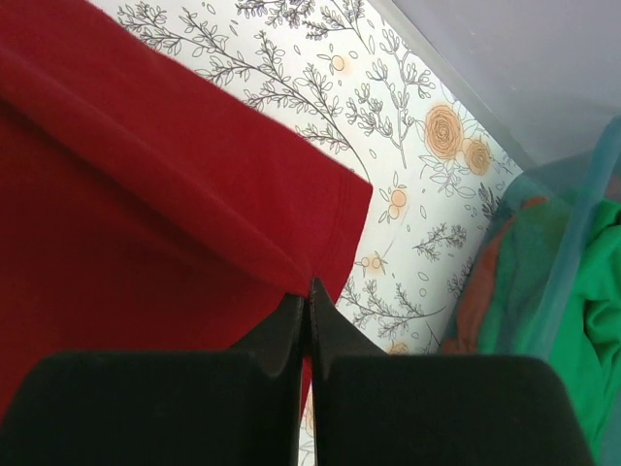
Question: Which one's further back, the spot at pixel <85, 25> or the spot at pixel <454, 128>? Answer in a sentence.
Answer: Of the pair the spot at pixel <85, 25> and the spot at pixel <454, 128>, the one farther out is the spot at pixel <454, 128>.

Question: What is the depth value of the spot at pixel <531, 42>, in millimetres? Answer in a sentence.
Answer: Seen from the camera, the spot at pixel <531, 42> lies at a depth of 256 millimetres.

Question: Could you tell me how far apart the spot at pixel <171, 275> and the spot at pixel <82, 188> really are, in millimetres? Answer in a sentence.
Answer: The estimated distance from the spot at pixel <82, 188> to the spot at pixel <171, 275> is 52 millimetres.

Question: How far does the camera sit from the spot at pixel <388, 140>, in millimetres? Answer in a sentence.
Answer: The camera is separated from the spot at pixel <388, 140> by 250 millimetres.

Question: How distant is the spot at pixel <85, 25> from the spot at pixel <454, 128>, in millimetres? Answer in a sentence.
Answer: The direct distance between the spot at pixel <454, 128> and the spot at pixel <85, 25> works out to 235 millimetres.

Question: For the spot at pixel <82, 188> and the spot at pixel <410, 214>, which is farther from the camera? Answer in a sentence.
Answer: Looking at the spot at pixel <82, 188> and the spot at pixel <410, 214>, the one further back is the spot at pixel <410, 214>.

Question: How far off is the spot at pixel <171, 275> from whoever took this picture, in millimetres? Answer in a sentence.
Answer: The distance from the camera to the spot at pixel <171, 275> is 175 millimetres.

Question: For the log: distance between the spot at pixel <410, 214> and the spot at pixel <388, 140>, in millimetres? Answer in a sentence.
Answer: As the crow flies, the spot at pixel <410, 214> to the spot at pixel <388, 140> is 52 millimetres.

